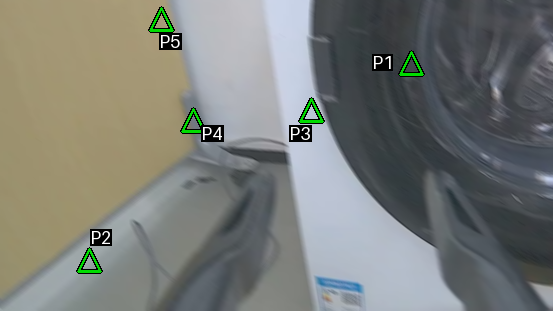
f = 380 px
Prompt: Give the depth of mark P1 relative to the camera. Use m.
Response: 0.362 m.

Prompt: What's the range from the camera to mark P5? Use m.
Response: 1.034 m.

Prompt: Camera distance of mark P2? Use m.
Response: 0.933 m.

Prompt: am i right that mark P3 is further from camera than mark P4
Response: Nope.

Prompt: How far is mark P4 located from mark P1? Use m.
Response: 0.866 m.

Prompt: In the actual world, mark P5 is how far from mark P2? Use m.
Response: 0.600 m.

